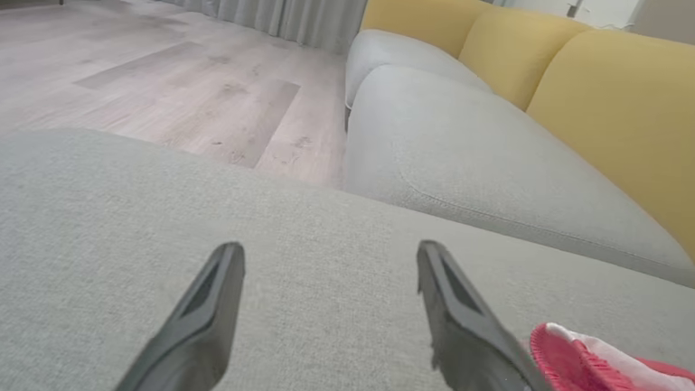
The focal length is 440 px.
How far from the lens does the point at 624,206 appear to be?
82.4cm

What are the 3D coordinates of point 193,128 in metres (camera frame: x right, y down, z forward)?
(-0.523, -0.227, 1.495)

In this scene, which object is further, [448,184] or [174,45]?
[174,45]

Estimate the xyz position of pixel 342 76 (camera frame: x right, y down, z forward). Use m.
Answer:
(-0.031, -0.773, 2.920)

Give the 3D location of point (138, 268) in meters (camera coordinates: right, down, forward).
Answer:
(-0.137, 0.048, 0.282)

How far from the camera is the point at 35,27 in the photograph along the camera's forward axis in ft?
6.540

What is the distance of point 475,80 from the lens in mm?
1825

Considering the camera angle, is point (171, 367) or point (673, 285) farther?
point (673, 285)

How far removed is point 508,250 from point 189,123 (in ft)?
4.272

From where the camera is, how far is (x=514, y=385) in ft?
0.225

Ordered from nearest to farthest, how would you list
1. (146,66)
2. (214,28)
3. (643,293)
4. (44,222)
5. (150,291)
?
(150,291), (44,222), (643,293), (146,66), (214,28)

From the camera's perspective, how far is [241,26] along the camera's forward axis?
11.586 feet

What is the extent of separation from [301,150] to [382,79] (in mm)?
387

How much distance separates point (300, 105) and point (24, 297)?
191.5cm

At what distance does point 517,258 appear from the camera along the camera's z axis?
0.450m

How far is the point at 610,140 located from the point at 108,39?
2.190 metres

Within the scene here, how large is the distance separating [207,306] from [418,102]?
1.048 m

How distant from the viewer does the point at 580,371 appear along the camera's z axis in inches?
9.17

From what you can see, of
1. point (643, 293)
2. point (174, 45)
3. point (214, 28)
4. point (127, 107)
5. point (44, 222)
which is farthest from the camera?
point (214, 28)

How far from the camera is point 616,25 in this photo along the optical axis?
6.016ft

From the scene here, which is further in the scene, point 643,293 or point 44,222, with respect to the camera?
point 643,293

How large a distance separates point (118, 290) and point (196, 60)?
222.6cm

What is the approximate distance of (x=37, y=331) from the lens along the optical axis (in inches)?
8.69
